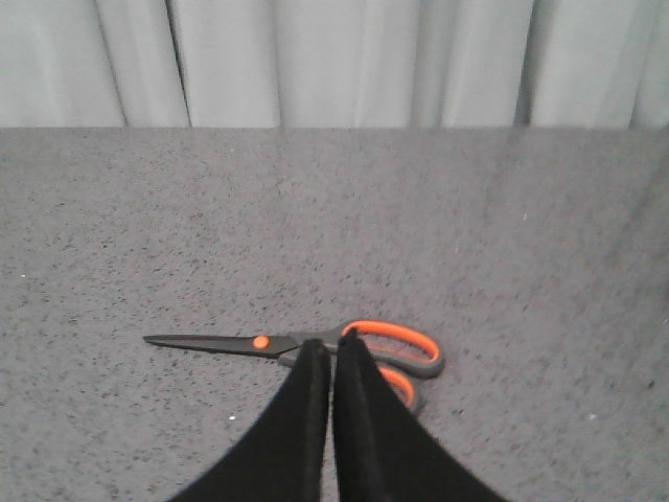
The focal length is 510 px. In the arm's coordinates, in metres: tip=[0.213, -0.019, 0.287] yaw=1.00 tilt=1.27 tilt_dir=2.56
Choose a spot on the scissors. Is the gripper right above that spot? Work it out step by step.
Scissors: at (395, 365)
Spot straight below the gripper: below the image
Error right in the image ~ 0.053 m
Error up in the image ~ 0.140 m
Image right, in the arm's axes = (cos(yaw), sin(yaw)) = (cos(1.00), sin(1.00)) = (0.540, 0.841)
Image up, in the arm's axes = (-sin(yaw), cos(yaw)) = (-0.841, 0.540)
Move = error right * image right + error up * image up = 0.053 * (0.540, 0.841) + 0.140 * (-0.841, 0.540) = (-0.089, 0.120) m
New position = tip + move = (0.213, -0.019) + (-0.089, 0.120) = (0.124, 0.101) m
Distance to move = sqrt((-0.089)**2 + 0.120**2) = 0.149 m
Lined up (within 0.02 m)? 0.149 >= 0.02, so no
